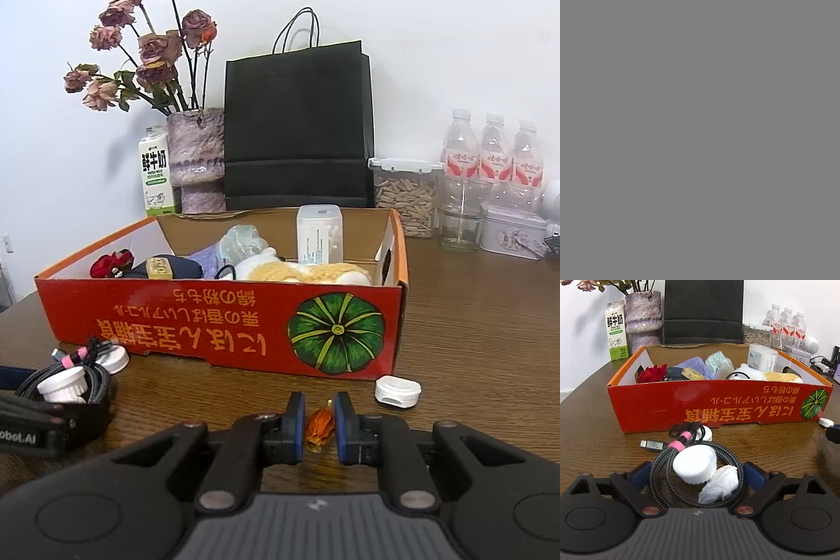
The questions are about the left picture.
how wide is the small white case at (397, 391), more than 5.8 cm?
No
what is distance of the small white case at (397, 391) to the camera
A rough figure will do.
20 cm
